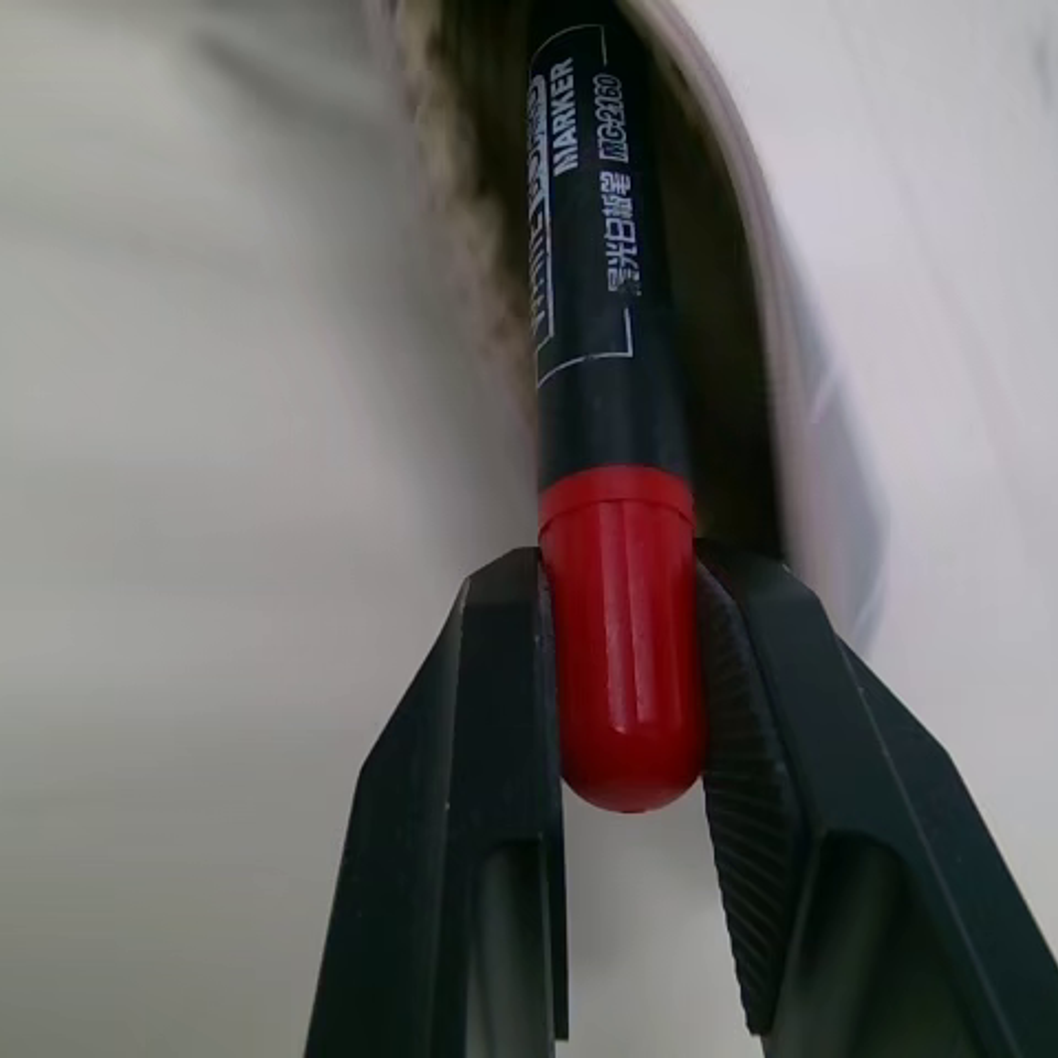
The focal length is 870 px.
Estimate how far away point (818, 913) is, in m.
0.06
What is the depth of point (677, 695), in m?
0.08
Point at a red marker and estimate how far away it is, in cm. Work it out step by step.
Position in the image: (594, 331)
Edges: (539, 408), (685, 402)
Size in the image = sqrt((685 - 539)^2 + (408 - 402)^2) = 146 px
Actual size: about 1.7 cm
Depth = focal length * actual size / size in the image = 870 * 1.7 / 146 = 10.1 cm
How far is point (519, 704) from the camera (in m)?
0.07
